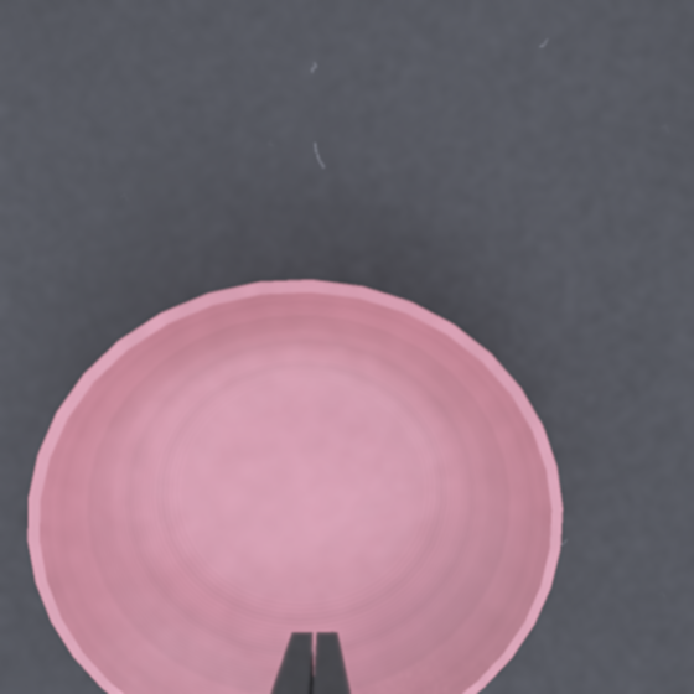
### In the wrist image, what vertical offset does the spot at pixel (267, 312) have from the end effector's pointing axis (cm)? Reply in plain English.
The vertical component of the spot at pixel (267, 312)'s offset from the gripper axis, in the wrist image, is 6 cm up.

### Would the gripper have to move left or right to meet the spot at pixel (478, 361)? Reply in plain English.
Aligning the TCP with the spot at pixel (478, 361) requires a shift to the right.

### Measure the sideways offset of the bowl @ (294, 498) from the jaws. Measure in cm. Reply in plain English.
In the left-right direction, the bowl @ (294, 498) is displaced from the claw by 1 cm to the left.

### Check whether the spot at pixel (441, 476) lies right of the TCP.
yes

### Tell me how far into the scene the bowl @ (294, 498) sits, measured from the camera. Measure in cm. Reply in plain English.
The image puts the bowl @ (294, 498) at a depth of 18 cm.

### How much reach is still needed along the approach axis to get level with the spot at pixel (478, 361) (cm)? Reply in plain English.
In the gripper's forward direction, the gap from the tips to the spot at pixel (478, 361) measures 4 cm.

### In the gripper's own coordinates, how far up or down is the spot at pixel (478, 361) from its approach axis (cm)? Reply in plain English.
Seen from the wrist camera, the spot at pixel (478, 361) sits off the gripper axis vertically, at 5 cm up.

